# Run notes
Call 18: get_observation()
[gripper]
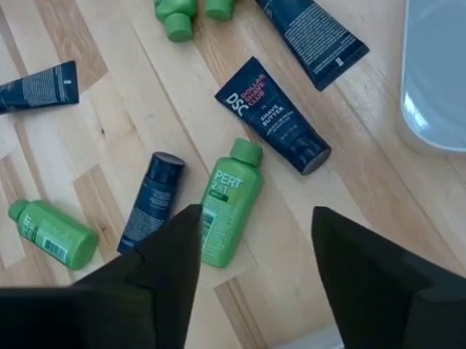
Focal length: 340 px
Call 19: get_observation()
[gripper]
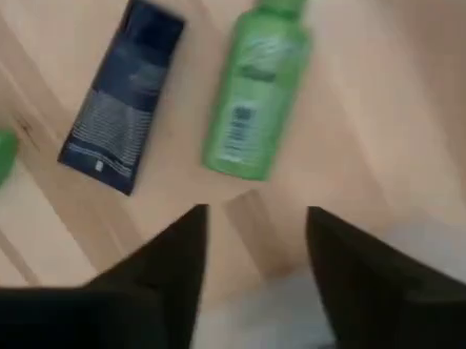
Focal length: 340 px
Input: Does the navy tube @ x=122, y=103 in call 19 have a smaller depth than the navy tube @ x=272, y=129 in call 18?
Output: yes
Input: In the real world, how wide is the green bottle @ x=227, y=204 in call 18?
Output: 3.7 cm
